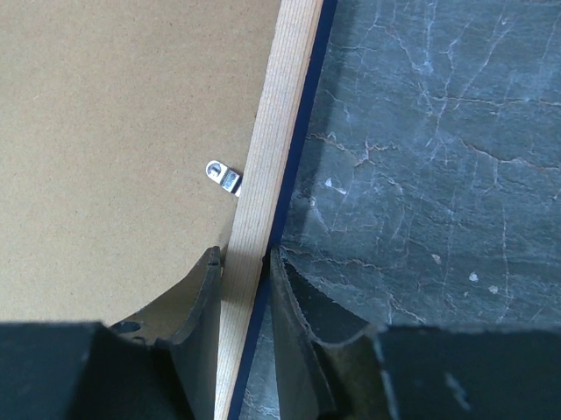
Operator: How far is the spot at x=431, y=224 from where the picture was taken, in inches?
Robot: I'd say 6 in.
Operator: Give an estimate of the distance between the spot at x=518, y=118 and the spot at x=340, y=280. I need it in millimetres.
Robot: ~83 mm
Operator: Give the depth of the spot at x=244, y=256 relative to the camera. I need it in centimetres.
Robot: The depth is 13 cm.
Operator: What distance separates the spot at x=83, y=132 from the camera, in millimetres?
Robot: Estimated at 169 mm.
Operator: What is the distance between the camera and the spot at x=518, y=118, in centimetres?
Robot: I'd estimate 13 cm.
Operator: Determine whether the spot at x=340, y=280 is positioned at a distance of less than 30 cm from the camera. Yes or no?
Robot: yes
